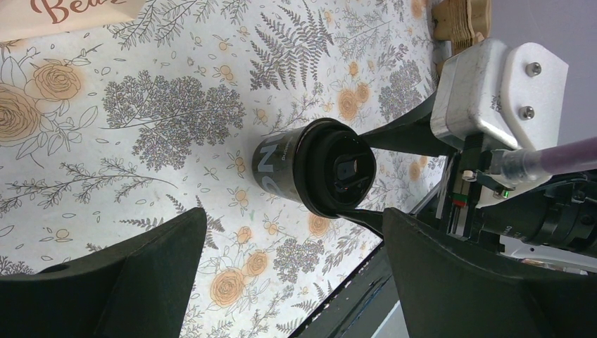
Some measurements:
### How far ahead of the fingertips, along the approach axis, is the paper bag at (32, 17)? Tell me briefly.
12.8 centimeters more.

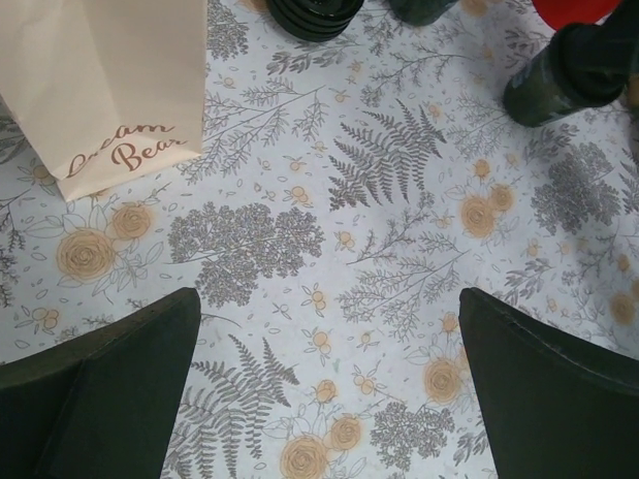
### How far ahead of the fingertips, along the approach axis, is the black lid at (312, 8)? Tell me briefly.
33.6 centimeters more.

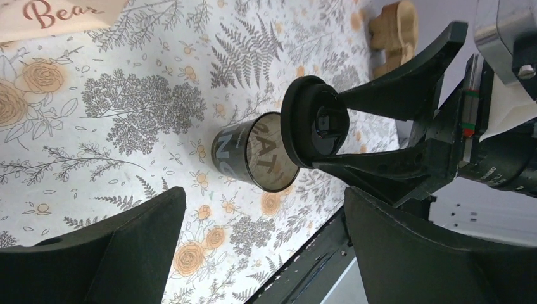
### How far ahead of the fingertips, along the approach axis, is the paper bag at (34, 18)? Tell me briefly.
14.2 centimeters more.

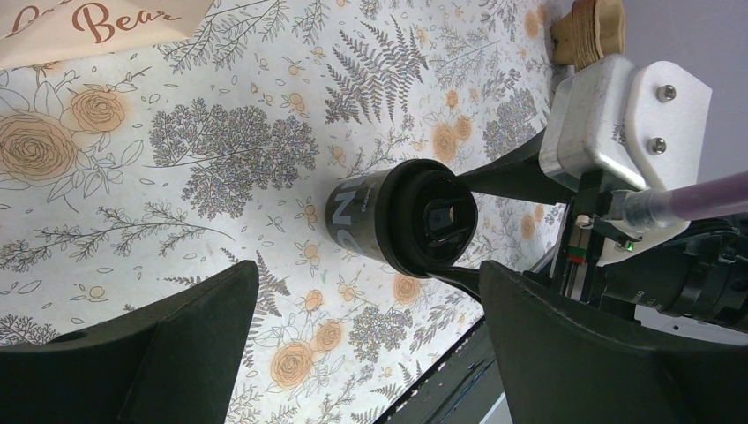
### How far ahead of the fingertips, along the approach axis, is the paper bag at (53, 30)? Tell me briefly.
13.0 centimeters more.

